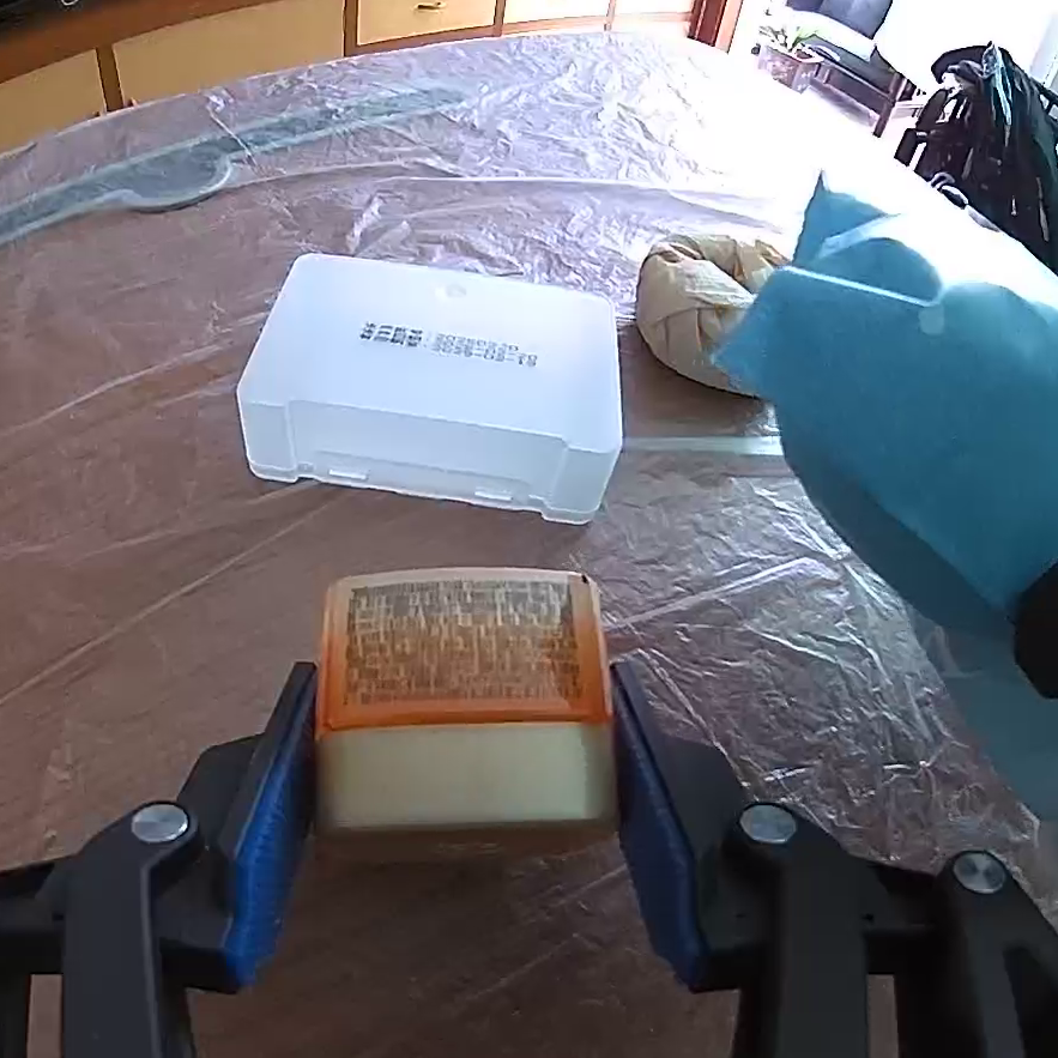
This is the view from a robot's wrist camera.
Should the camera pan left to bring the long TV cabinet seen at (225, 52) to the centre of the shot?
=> yes
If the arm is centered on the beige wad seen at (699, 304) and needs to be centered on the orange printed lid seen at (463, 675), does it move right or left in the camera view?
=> left
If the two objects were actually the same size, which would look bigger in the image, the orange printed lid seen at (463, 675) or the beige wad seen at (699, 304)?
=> the orange printed lid
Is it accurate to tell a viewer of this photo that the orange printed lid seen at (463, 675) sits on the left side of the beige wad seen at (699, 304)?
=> yes
